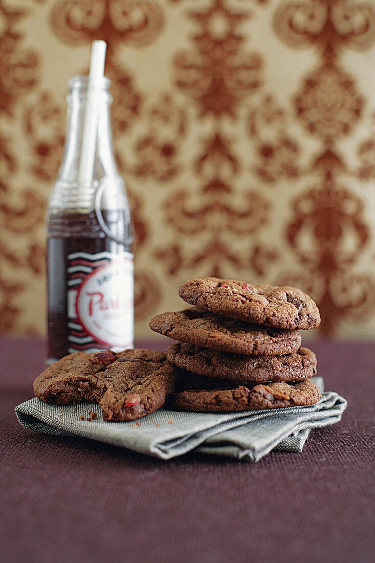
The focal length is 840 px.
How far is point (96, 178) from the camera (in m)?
0.64
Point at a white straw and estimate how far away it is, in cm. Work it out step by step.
Position in the image: (92, 112)
Edges: (84, 185), (99, 41)
Apparent size = sqrt((99 - 84)^2 + (185 - 41)^2) = 145 px
Physical size: about 10.8 cm
Depth = focal length * physical size / apparent size = 840 * 10.8 / 145 = 62.6 cm
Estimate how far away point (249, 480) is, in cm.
41.4
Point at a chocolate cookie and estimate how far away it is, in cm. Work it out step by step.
Position in the image: (247, 397)
Edges: (169, 403), (319, 393)
Apparent size = sqrt((319 - 169)^2 + (403 - 393)^2) = 150 px
Physical size: about 8.2 cm
Depth = focal length * physical size / apparent size = 840 * 8.2 / 150 = 45.9 cm
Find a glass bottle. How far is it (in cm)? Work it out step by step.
Position in the image: (89, 243)
Edges: (85, 77), (89, 351)
Apparent size = sqrt((89 - 85)^2 + (351 - 77)^2) = 274 px
Physical size: about 19.6 cm
Depth = focal length * physical size / apparent size = 840 * 19.6 / 274 = 60.1 cm
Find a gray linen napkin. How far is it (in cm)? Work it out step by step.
Position in the image: (191, 427)
Edges: (20, 422), (335, 422)
Apparent size = 335 - 20 = 315 px
Physical size: about 16.9 cm
Depth = focal length * physical size / apparent size = 840 * 16.9 / 315 = 45.1 cm
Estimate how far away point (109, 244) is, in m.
0.60
